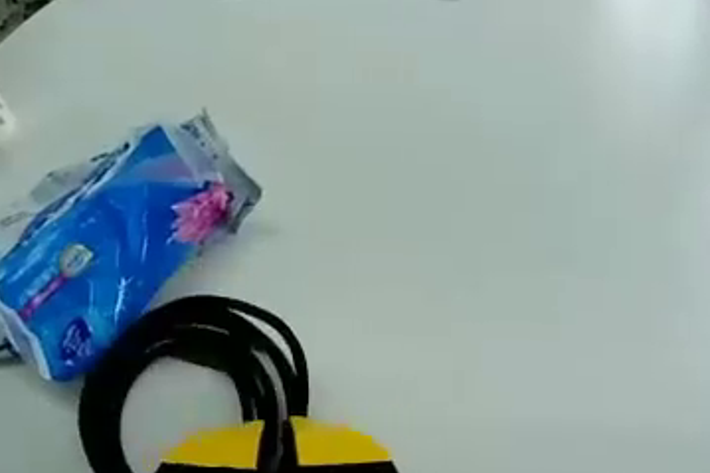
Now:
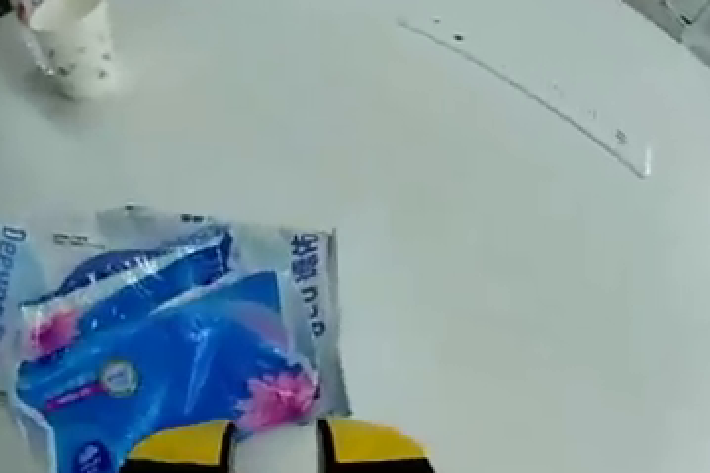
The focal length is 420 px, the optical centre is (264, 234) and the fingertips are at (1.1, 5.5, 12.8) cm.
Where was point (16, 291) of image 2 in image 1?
out of view
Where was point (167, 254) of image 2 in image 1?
[86, 183]
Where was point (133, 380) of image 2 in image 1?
[88, 257]
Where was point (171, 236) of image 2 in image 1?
[86, 174]
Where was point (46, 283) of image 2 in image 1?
[3, 253]
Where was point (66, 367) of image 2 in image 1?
[31, 266]
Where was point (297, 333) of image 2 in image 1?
[199, 163]
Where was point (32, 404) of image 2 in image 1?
[11, 306]
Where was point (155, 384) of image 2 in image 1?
[106, 249]
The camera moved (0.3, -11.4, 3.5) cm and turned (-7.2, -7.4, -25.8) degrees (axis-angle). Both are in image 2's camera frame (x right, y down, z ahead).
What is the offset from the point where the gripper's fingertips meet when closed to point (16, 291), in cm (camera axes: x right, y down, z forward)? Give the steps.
Same point in image 1: out of view, so can't triangulate
Depth ≈ 21.5 cm
Right of the camera ≈ -14.6 cm
Down from the camera ≈ 3.4 cm
Offset = (right, down, depth) − fingertips = (-14.6, 3.4, 21.5) − (1.1, 5.5, 12.8) = (-15.7, -2.1, 8.7) cm
Between the fingers? no
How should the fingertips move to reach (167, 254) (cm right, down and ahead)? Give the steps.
Same point in image 1: (86, 183)
Lens distortion: small
Without the rotation = (86, 183) rotated by (7.2, 7.4, 25.8) degrees = (191, 72)
Parallax in y = 72 − 254 = -182 px
Pixels from centre = 72 − 234 = -162 px
Depth = (focal length × move down − pixels from centre × move ahead) / parallax = (420 × (-11.4) − (-162) × 3.5) / (-182) = (-4788 − (-567)) / (-182) = -4221 / (-182) = 23.2 cm
Right of the camera = (x − centre x) × depth / focal length = (167 − 264) × 23.2 / 420 = -5.4 cm
Down from the camera = (y − centre y) × depth / focal length = (254 − 234) × 23.2 / 420 = 1.1 cm
Offset = (right, down, depth) − fingertips = (-5.4, 1.1, 23.2) − (1.1, 5.5, 12.8) = (-6.5, -4.4, 10.4) cm
Between the fingers? no
